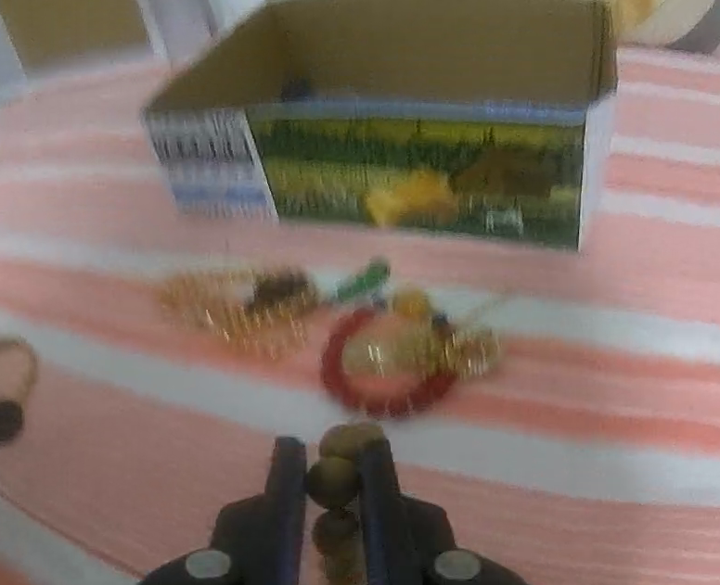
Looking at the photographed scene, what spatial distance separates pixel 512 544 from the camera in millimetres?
186

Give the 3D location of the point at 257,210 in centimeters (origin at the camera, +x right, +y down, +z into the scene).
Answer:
(-6.5, -5.2, 36.0)

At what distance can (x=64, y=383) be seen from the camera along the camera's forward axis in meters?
0.281

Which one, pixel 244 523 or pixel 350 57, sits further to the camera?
pixel 350 57

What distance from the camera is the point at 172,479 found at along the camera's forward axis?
228 mm

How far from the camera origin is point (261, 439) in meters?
0.238

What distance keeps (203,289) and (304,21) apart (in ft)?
0.893

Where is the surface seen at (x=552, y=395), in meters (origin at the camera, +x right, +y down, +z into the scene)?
(0.083, 0.044, 0.232)

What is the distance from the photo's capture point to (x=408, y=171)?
29.8cm

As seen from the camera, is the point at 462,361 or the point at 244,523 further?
the point at 462,361

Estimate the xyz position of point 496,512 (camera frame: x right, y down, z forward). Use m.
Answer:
(0.052, 0.081, 0.197)

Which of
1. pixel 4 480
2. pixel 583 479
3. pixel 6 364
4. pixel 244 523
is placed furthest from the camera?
pixel 6 364

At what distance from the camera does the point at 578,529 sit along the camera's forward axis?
0.186 meters

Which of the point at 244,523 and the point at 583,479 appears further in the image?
the point at 583,479

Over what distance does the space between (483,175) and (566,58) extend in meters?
0.195

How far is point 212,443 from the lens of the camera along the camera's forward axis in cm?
24.0

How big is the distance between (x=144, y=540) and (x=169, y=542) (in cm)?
1.2

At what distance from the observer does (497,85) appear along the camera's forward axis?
0.436 meters

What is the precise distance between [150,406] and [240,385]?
0.153 feet

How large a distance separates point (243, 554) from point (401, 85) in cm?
44.8

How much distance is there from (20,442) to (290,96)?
374 millimetres

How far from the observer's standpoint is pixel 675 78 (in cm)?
44.9

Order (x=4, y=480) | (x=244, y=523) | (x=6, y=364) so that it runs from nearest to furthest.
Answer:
1. (x=244, y=523)
2. (x=4, y=480)
3. (x=6, y=364)
